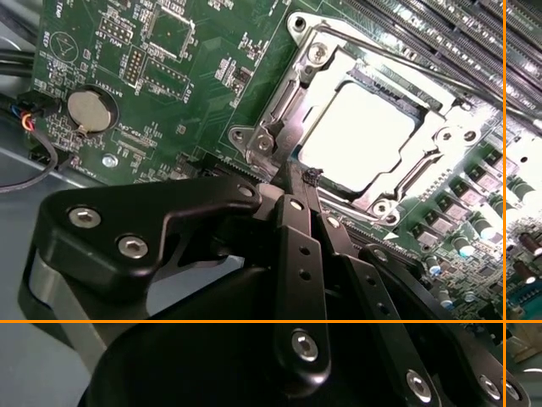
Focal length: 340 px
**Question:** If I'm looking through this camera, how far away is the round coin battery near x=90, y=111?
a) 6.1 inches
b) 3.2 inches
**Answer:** a

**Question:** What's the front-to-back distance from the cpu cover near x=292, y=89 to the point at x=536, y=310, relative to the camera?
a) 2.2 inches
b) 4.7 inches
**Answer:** a

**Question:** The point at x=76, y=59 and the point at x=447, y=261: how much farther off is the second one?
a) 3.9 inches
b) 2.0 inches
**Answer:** b

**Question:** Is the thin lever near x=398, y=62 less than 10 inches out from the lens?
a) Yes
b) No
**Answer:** a

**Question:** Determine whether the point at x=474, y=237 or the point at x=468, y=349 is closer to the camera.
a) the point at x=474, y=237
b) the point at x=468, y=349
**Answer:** b

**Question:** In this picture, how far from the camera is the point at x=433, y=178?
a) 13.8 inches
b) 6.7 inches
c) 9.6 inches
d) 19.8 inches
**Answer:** b

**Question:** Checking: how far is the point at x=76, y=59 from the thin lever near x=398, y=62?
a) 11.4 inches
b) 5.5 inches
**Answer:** b

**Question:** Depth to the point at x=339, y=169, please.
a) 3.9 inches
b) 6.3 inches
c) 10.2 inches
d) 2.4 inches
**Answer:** b

